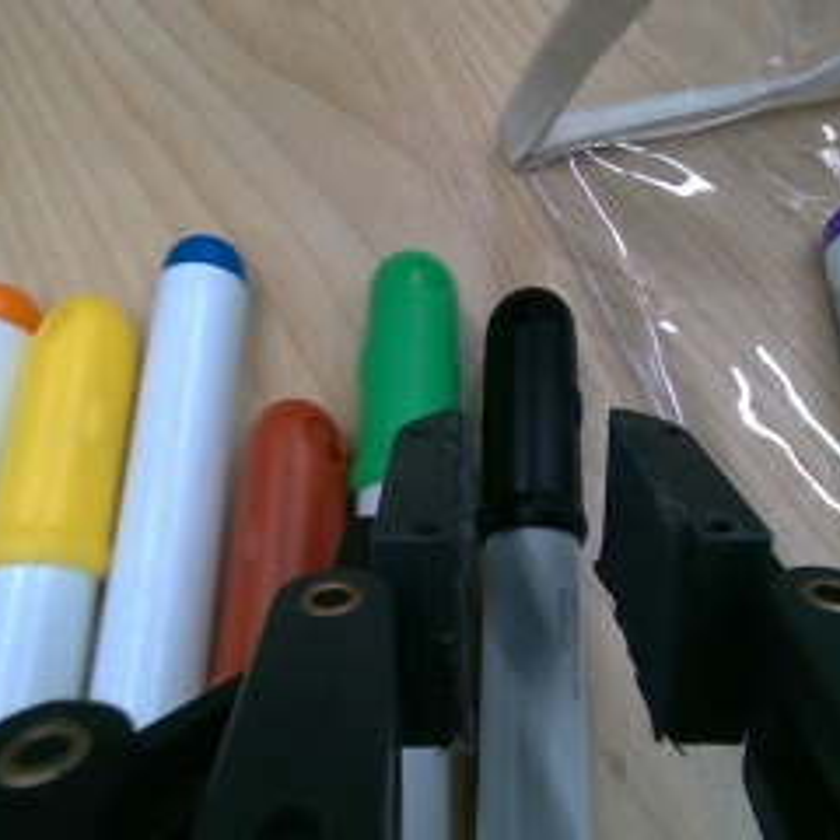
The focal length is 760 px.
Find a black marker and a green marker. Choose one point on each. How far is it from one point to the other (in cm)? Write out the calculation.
Black marker: at (530, 435), depth ≈ 11.8 cm
Green marker: at (407, 358), depth ≈ 12.3 cm
Difference in the image plane ≈ 2.3 cm
Depth difference = 12.3 − 11.8 = 0.5 cm
Distance = √(difference in the image plane² + depth difference²) = √(2.3² + 0.5²) = 2.4 cm
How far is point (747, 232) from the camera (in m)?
0.165
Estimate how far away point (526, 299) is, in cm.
13.2
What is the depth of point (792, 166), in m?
0.177
